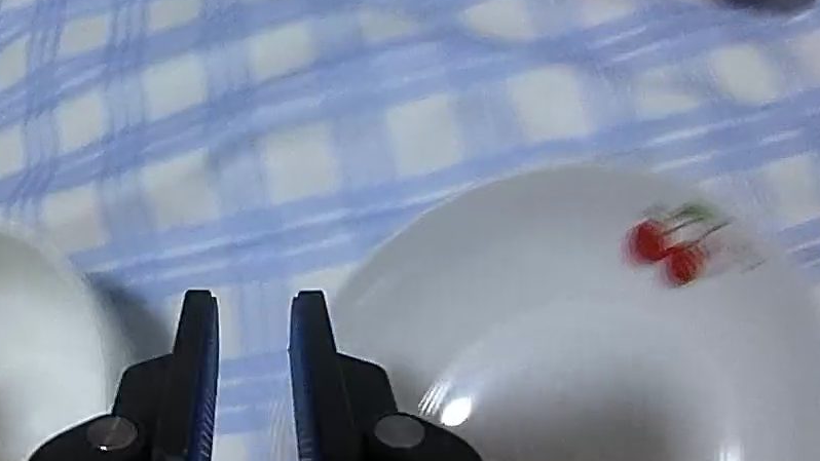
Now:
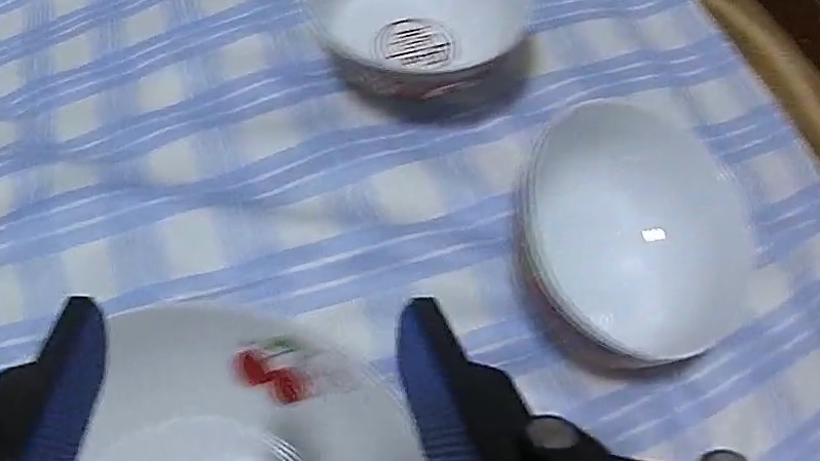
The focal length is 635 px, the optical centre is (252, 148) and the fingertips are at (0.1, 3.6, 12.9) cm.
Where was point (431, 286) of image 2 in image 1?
[778, 170]
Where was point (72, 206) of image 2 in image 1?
[393, 58]
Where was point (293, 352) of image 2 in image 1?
[699, 222]
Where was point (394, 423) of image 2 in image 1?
[798, 303]
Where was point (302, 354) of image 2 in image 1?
[709, 225]
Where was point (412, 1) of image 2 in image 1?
out of view
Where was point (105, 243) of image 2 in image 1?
[443, 101]
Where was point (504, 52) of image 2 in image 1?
out of view
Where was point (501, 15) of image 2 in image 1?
out of view
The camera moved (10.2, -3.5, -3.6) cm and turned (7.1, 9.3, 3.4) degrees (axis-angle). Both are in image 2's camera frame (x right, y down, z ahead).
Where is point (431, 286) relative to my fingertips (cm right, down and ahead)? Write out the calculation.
Same point in image 1: (778, 170)
Lens distortion: too large to triangulate
Depth by eye ≈ 25.3 cm
Right of the camera ≈ 7.5 cm
Down from the camera ≈ 5.8 cm
From the fingertips = (right, down, depth) - fingertips = (7.5, 5.8, 25.3) - (0.1, 3.6, 12.9) = (7.4, 2.2, 12.4) cm
If I closed now, would that point be between the fingertips? no
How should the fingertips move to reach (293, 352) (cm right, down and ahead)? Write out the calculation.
Same point in image 1: (699, 222)
Lens distortion: too large to triangulate
Depth by eye ≈ 21.9 cm
Right of the camera ≈ 1.5 cm
Down from the camera ≈ 7.3 cm
From the fingertips = (right, down, depth) - fingertips = (1.5, 7.3, 21.9) - (0.1, 3.6, 12.9) = (1.4, 3.7, 9.0) cm
If I closed now, would that point be between the fingertips? no
